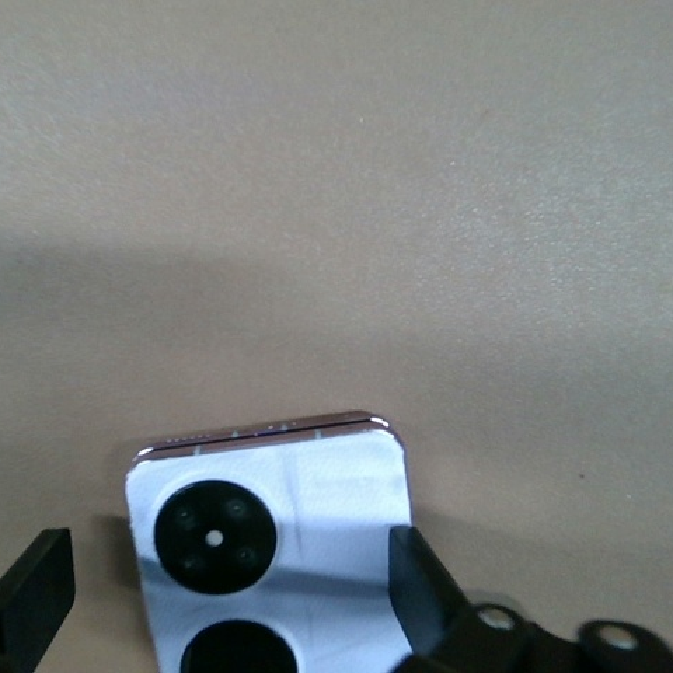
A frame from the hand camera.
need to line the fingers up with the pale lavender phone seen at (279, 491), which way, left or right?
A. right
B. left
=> A
